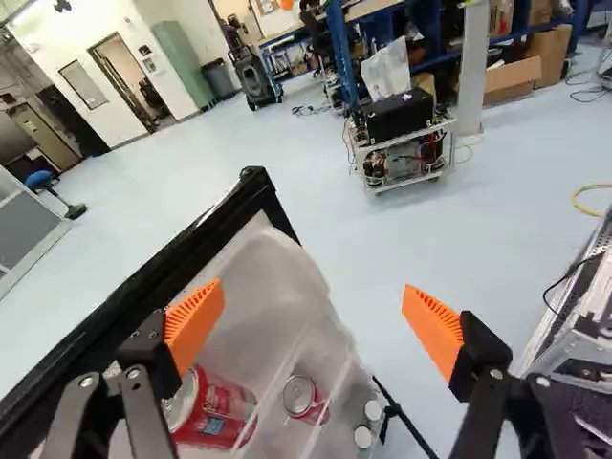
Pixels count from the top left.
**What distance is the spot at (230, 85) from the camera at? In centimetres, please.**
644.2 centimetres

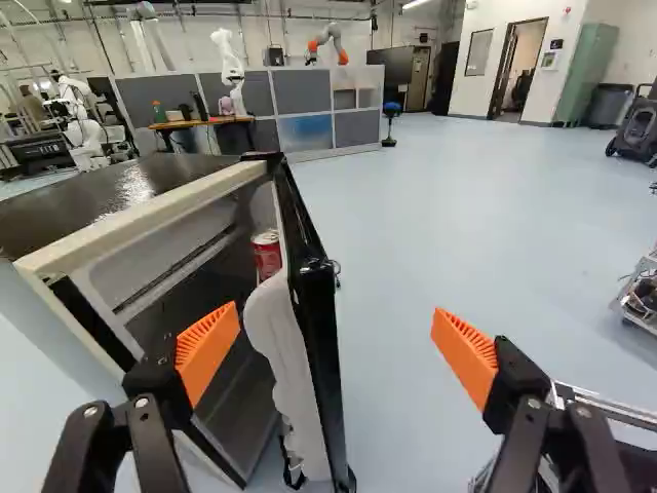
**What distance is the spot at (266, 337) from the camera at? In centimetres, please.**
33.1 centimetres

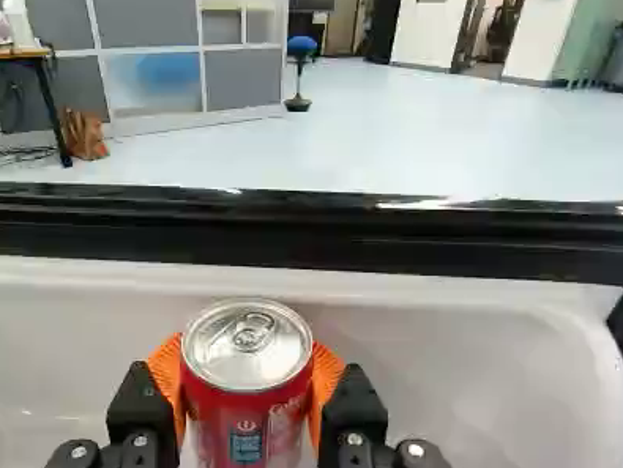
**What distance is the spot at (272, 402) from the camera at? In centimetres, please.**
13.7 centimetres

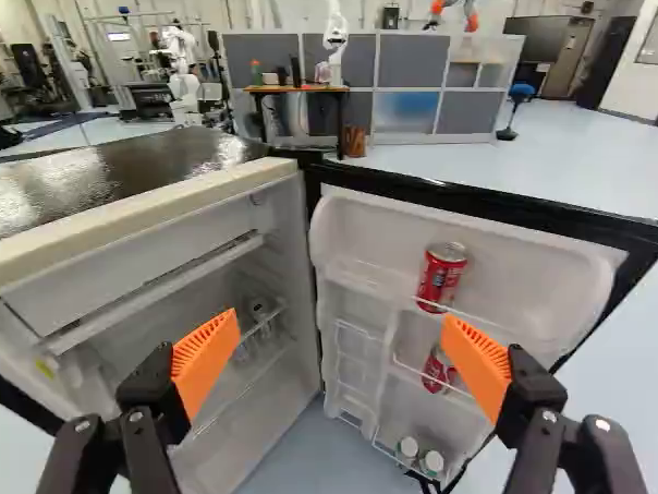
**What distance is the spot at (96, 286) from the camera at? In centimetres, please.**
35.3 centimetres

